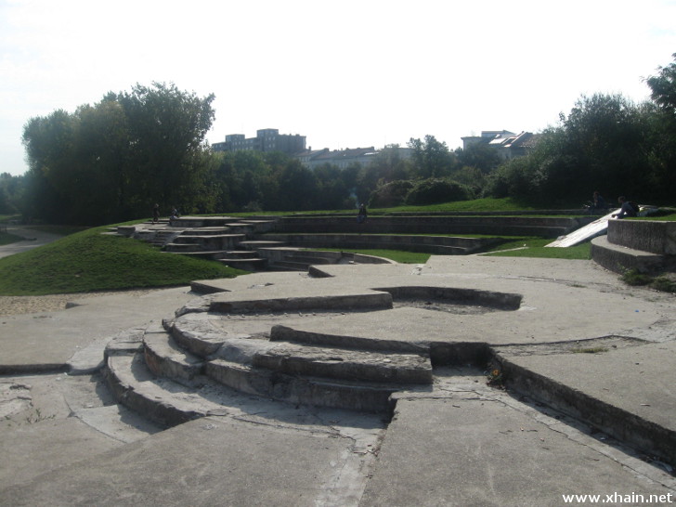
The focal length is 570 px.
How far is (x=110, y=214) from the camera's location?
38.2 m

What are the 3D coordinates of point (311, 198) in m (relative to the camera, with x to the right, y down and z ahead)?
(-2.94, -6.13, 62.84)

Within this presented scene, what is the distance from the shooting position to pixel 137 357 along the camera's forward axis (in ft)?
17.6

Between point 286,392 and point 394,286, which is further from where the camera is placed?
point 394,286

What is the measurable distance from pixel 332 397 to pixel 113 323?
5.42 meters

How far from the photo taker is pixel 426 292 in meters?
6.68

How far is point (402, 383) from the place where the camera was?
11.8 ft

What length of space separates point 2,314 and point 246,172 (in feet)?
174

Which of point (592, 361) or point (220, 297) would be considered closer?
point (592, 361)

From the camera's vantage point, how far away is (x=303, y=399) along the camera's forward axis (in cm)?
366

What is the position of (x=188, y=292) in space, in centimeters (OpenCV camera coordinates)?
(-298, 76, 1123)

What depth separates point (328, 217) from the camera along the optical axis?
21500mm

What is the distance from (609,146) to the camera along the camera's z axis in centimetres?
2450

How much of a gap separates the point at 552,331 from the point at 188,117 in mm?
33952

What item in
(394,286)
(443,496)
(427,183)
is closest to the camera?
(443,496)

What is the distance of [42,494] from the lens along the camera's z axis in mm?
2469

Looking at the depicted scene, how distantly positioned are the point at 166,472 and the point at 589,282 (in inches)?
237

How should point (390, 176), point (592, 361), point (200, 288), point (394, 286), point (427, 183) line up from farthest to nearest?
point (390, 176) → point (427, 183) → point (200, 288) → point (394, 286) → point (592, 361)

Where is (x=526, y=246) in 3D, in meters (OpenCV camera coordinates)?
(4.70, -0.17, 14.08)

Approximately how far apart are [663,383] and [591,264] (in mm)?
6448

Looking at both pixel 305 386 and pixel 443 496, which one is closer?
pixel 443 496

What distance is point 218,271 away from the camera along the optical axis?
15.3 meters

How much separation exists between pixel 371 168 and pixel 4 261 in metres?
52.2
